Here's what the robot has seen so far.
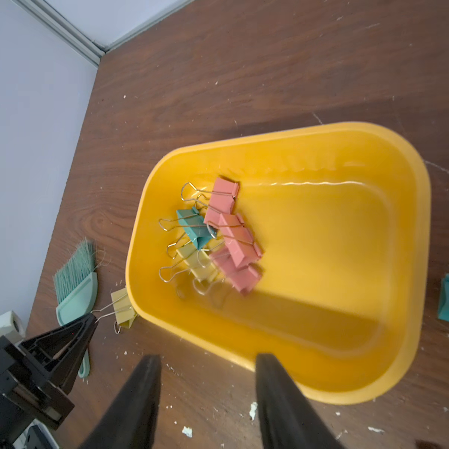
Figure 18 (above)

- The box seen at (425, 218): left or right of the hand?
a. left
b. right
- b.
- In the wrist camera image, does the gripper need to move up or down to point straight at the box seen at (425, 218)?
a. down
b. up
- b.
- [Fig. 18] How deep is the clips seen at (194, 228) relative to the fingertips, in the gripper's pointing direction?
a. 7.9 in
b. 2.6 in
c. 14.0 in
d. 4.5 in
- a.
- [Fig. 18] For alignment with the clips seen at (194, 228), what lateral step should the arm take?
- left: 0.1 in
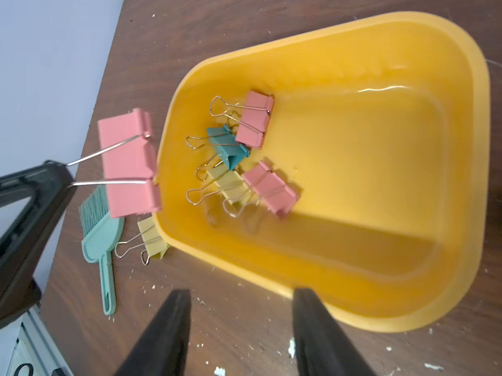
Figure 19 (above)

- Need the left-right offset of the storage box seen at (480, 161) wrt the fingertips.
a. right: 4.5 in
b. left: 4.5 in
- a.
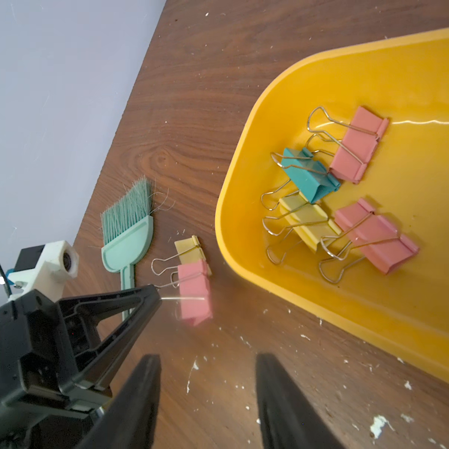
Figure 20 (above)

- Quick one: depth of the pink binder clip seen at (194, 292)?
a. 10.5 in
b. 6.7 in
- a.
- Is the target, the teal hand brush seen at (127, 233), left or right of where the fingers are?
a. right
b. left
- b.
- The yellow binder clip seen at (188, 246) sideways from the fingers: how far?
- left: 0.4 in
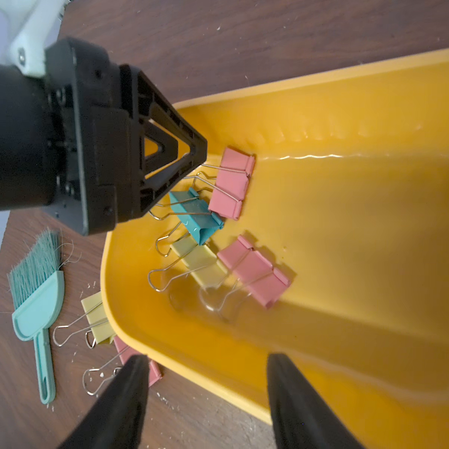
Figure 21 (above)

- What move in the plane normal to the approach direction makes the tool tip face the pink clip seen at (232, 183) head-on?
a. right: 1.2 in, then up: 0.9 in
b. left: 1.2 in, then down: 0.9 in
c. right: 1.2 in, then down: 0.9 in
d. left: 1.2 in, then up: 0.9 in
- a.
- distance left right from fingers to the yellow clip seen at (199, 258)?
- right: 0.1 in
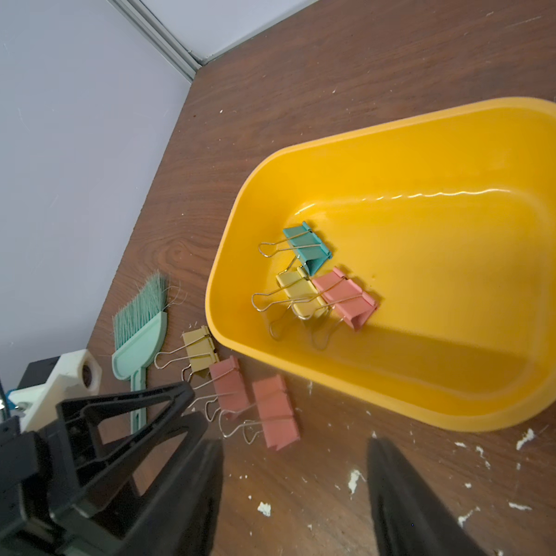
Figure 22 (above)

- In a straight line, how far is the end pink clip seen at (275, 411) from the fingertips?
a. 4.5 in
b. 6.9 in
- b.
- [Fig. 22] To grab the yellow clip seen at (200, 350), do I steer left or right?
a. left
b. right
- a.
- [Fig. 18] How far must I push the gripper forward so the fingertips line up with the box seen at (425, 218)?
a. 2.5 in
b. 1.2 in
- a.
